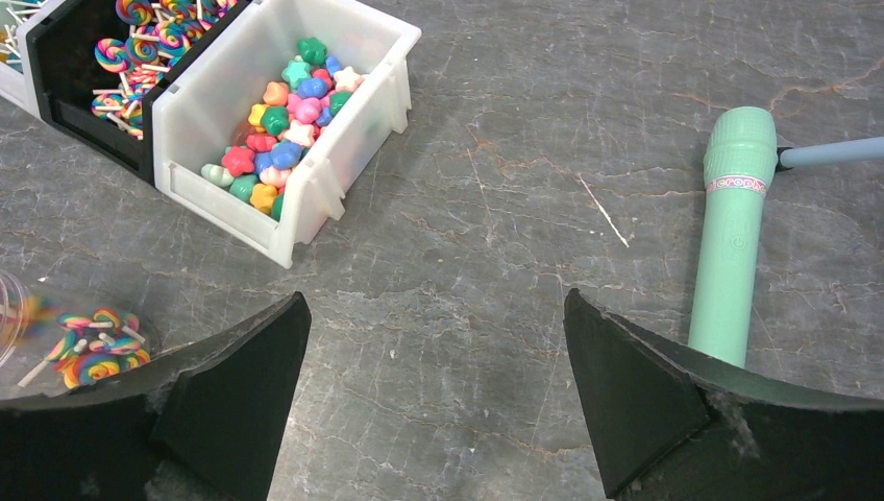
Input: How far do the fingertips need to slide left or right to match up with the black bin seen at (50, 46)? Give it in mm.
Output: 280 to the left
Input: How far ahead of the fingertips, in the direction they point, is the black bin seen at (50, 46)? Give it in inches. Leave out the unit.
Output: 9.4
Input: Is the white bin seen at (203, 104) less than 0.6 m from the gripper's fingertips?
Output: Yes
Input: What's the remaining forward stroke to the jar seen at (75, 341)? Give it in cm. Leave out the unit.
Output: 4.0
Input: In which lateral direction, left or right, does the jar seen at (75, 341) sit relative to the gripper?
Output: left
